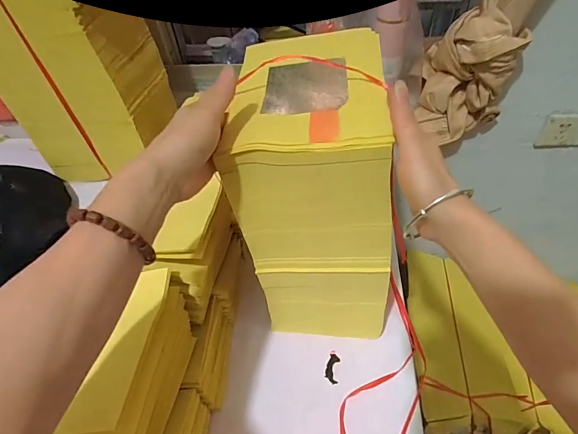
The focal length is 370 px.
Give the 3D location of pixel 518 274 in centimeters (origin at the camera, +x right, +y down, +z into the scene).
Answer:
(15.3, 3.9, 23.7)

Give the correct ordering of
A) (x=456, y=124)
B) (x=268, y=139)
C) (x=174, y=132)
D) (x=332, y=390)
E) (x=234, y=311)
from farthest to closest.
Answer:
(x=456, y=124), (x=234, y=311), (x=332, y=390), (x=268, y=139), (x=174, y=132)

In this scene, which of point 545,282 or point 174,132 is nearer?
point 545,282

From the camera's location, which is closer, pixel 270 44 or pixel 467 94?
pixel 270 44

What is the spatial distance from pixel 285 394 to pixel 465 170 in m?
1.26

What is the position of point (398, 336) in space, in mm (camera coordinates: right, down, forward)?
(157, 170, 521)

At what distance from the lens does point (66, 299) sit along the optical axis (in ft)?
0.71

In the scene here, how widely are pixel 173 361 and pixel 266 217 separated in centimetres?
17.6

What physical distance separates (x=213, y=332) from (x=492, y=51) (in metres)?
0.64

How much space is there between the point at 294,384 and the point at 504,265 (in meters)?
0.34

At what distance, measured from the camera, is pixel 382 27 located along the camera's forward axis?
28.06 inches

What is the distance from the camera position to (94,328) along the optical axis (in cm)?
23.3

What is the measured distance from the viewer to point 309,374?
1.646ft

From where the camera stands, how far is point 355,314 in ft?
1.71

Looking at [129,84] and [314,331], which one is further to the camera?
[129,84]

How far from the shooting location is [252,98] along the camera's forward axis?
1.294 ft

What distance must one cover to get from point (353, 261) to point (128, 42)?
1.816 feet

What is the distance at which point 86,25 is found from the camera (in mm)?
575

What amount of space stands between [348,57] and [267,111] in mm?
127

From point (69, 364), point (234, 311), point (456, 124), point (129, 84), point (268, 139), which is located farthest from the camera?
point (456, 124)

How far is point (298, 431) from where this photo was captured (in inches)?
17.98

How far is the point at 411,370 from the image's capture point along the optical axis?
0.49 metres

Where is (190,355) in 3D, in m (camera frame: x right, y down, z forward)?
(-0.112, 0.159, 0.437)
